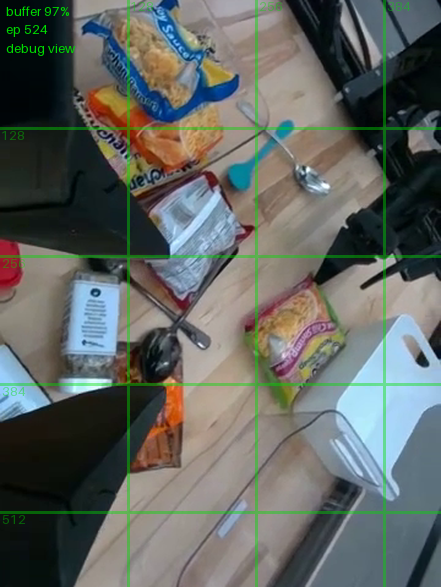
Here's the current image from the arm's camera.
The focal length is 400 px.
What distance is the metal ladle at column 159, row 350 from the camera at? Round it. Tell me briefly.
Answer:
16 inches from the camera.
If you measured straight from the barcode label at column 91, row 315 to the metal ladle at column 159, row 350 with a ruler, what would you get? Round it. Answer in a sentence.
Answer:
I'd say 3 inches.
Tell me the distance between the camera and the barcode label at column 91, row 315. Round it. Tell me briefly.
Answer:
Depth: 14 inches.
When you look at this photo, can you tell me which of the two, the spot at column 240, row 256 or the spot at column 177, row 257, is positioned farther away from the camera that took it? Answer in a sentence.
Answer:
The spot at column 240, row 256 is the more distant one.
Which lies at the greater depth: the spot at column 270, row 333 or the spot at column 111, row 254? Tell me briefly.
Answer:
Looks like the spot at column 270, row 333.
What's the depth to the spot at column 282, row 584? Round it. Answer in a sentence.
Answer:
It's 17 inches away.
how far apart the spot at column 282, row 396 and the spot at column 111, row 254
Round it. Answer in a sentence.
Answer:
It's about 16 inches.
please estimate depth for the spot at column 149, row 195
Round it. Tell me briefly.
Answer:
16 inches from the camera.
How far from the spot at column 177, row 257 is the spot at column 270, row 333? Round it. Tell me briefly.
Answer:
Straight line: 6 inches.
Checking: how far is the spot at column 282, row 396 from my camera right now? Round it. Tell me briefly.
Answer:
18 inches from the camera.
